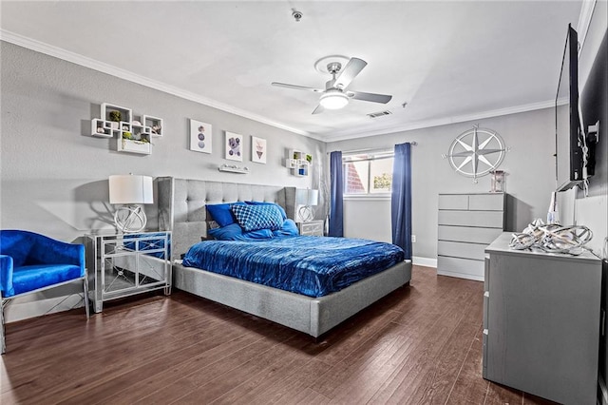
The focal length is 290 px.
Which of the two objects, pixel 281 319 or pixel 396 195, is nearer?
pixel 281 319

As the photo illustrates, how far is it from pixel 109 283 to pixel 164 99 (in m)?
2.20

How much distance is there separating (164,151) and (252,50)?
1.71 m

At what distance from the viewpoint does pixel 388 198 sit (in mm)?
5410

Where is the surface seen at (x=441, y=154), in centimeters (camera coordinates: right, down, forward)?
(225, -79, 478)

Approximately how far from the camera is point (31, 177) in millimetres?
2602

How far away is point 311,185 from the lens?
590cm

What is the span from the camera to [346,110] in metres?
4.43

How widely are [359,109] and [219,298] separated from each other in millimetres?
3243

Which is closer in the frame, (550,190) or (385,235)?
(550,190)

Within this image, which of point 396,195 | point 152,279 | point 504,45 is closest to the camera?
point 504,45

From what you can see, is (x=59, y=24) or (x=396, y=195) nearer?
(x=59, y=24)

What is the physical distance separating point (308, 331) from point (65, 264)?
2.12 m

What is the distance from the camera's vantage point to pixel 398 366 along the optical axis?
187cm

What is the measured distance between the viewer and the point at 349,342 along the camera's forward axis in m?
2.18

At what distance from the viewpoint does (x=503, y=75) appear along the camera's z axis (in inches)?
124

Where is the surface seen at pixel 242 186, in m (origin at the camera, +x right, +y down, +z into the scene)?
(-0.92, -0.24, 4.38)

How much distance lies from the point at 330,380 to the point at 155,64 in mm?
3252

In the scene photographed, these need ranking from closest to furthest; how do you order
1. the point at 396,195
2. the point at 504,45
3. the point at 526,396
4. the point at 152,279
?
1. the point at 526,396
2. the point at 504,45
3. the point at 152,279
4. the point at 396,195

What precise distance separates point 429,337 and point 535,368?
0.77 metres

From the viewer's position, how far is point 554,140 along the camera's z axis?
3.88 meters

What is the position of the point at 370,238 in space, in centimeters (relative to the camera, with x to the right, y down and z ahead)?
(129, 69, 560)

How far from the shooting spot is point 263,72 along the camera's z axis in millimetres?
3154
